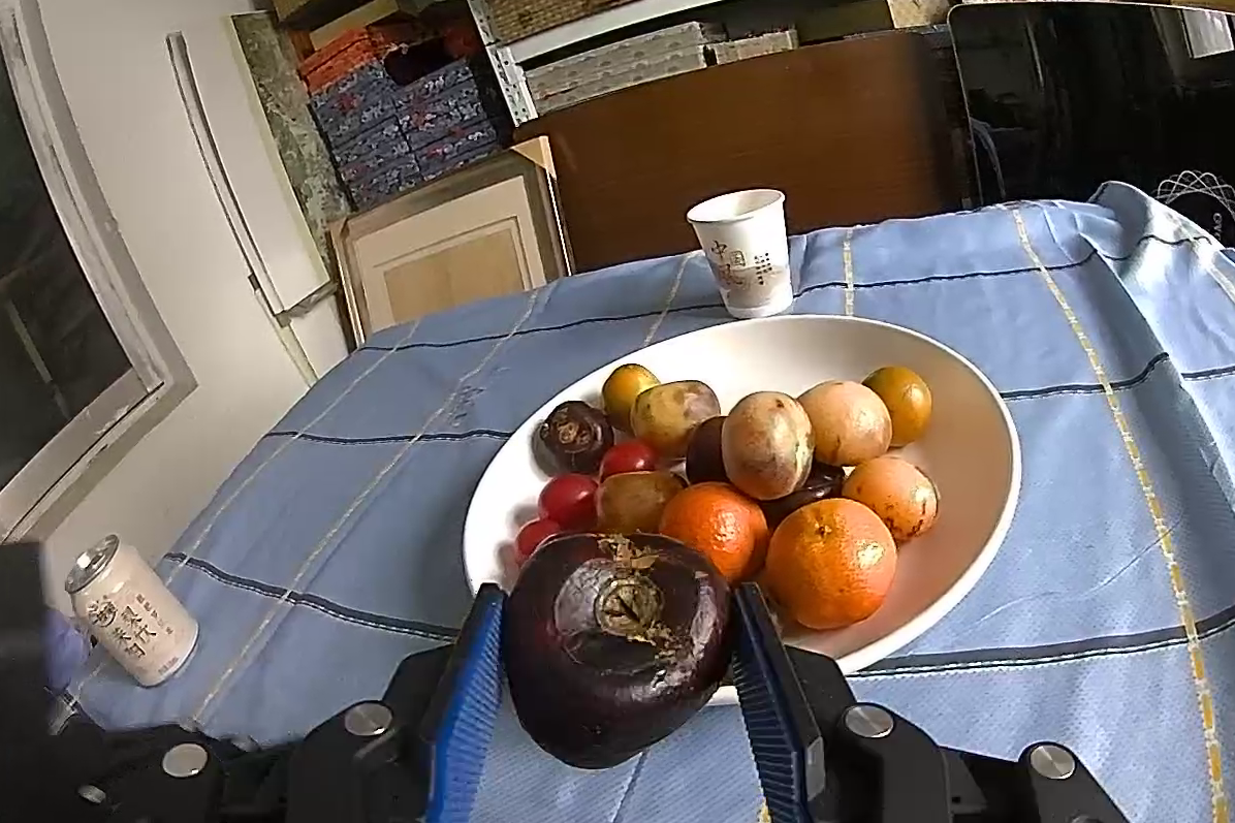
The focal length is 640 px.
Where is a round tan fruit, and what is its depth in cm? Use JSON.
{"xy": [763, 437], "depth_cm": 22.9}
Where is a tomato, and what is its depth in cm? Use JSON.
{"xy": [568, 498], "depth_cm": 29.9}
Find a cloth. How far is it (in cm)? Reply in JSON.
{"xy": [1153, 376], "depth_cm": 25.5}
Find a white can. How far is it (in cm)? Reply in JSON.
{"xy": [127, 609], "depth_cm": 29.6}
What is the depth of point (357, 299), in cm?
154.4
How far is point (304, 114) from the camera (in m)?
1.433
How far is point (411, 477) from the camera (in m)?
0.431
